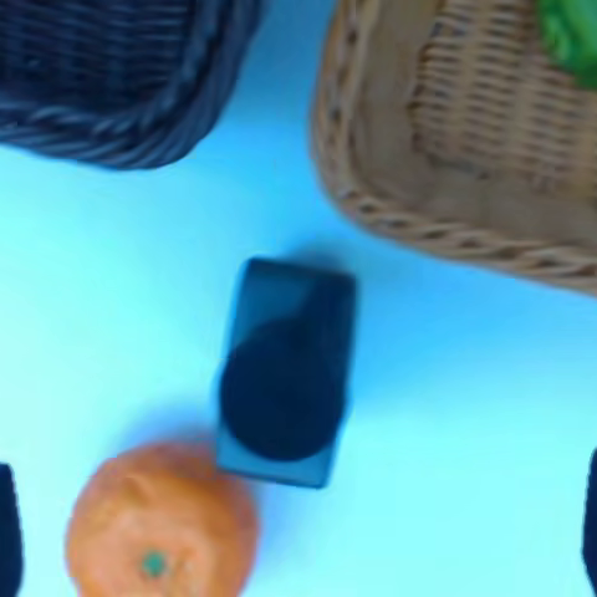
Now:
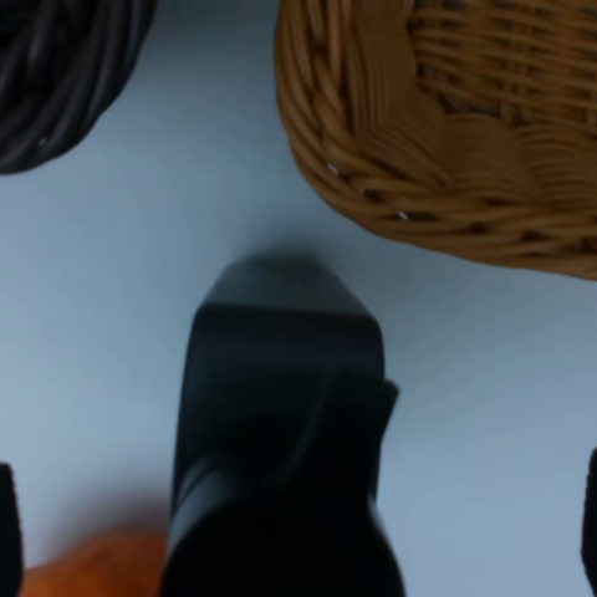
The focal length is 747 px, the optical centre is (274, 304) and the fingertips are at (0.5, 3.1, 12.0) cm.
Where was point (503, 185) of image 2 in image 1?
[458, 211]
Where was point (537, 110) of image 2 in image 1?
[498, 169]
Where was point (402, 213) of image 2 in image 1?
[386, 222]
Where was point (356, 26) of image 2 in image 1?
[363, 104]
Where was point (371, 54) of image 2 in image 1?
[372, 121]
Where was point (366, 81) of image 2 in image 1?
[369, 138]
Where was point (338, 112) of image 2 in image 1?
[347, 155]
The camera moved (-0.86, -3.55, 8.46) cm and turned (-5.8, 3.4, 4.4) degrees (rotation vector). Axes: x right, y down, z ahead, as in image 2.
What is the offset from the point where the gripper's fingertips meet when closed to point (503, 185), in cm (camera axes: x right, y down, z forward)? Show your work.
In image 1: (458, 211)
Lens distortion: small
Corrected for the turn = (458, 211) rotated by (5.8, -3.4, -4.4) degrees = (404, 122)
Shift in x = 404 - 503 = -99 px
Pixels from centre = 404 - 274 = 130 px
Depth = (focal length × move right - pixels from centre × move ahead) / shift = (747 × (-0.86) - 130 × 8.46) / (-99) = (-642.42 - 1099.8) / (-99) = -1742.22 / (-99) = 17.6 cm
Right of the camera = (x - centre x) × depth / focal length = (503 - 274) × 17.6 / 747 = 5.4 cm
Down from the camera = (y - centre y) × depth / focal length = (185 - 304) × 17.6 / 747 = -2.8 cm
From the fingertips = (right, down, depth) - fingertips = (5.4, -2.8, 17.6) - (0.5, 3.1, 12.0) = (4.9, -5.9, 5.6) cm
Between the fingers? no
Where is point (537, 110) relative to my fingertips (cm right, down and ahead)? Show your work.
In image 1: (498, 169)
Lens distortion: small
Corrected for the turn = (498, 169) rotated by (5.8, -3.4, -4.4) degrees = (441, 77)
Shift in x = 441 - 537 = -96 px
Pixels from centre = 441 - 274 = 167 px
Depth = (focal length × move right - pixels from centre × move ahead) / shift = (747 × (-0.86) - 167 × 8.46) / (-96) = (-642.42 - 1412.82) / (-96) = -2055.24 / (-96) = 21.4 cm
Right of the camera = (x - centre x) × depth / focal length = (537 - 274) × 21.4 / 747 = 7.5 cm
Down from the camera = (y - centre y) × depth / focal length = (110 - 304) × 21.4 / 747 = -5.6 cm
From the fingertips = (right, down, depth) - fingertips = (7.5, -5.6, 21.4) - (0.5, 3.1, 12.0) = (7.0, -8.7, 9.4) cm
Between the fingers? no
